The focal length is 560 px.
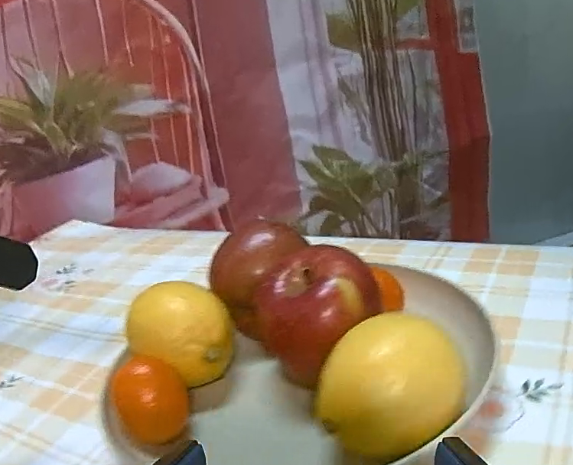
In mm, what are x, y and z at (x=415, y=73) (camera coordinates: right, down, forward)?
(205, -264, 898)

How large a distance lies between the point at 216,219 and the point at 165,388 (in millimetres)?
582

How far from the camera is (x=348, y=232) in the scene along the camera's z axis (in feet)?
3.017

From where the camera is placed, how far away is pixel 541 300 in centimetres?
31.8

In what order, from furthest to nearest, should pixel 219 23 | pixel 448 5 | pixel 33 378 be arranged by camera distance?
pixel 448 5, pixel 219 23, pixel 33 378

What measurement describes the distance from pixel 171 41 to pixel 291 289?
0.560 metres

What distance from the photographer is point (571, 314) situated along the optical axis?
0.297 m

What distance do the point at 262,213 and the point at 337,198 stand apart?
12.5 centimetres

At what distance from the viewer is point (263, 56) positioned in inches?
31.03

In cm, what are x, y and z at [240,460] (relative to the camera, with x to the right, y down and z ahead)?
(-2.1, 9.9, 23.5)

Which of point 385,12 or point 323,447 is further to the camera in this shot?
point 385,12

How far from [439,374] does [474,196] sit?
2.849ft

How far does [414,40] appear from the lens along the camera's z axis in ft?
2.895

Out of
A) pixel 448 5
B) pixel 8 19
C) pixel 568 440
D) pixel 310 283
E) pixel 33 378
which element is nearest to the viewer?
pixel 568 440

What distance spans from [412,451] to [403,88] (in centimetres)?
78.0

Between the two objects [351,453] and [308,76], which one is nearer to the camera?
[351,453]

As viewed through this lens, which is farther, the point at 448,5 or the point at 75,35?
the point at 448,5

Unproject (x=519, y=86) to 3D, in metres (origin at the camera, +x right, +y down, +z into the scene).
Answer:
(0.590, -0.394, 1.357)

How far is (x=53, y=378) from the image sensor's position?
34.0 cm

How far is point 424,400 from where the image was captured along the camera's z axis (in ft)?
0.646

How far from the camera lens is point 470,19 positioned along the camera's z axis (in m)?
0.918

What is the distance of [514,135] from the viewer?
4.573 feet

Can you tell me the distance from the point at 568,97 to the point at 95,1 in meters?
1.211
